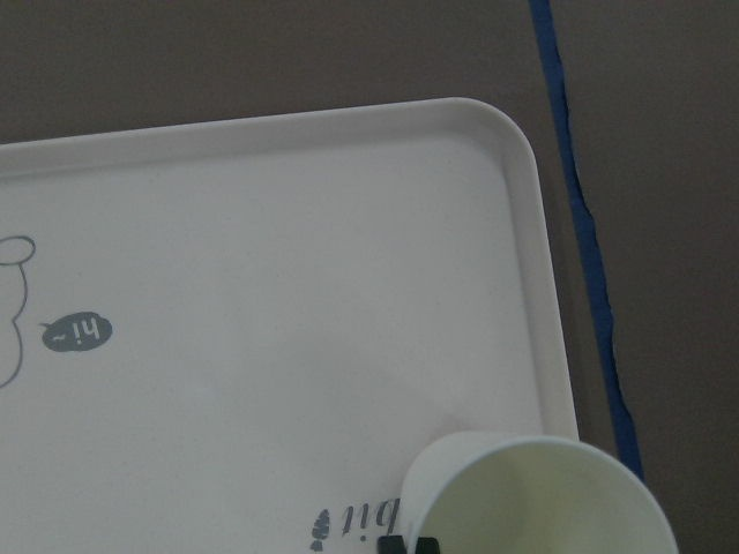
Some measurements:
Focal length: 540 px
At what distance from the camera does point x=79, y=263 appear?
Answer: around 22.9 cm
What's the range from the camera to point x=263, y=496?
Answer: around 22.5 cm
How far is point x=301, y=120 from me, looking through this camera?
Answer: around 23.6 cm
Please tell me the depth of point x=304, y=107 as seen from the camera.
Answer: around 24.4 cm
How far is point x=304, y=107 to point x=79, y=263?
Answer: around 11.9 cm
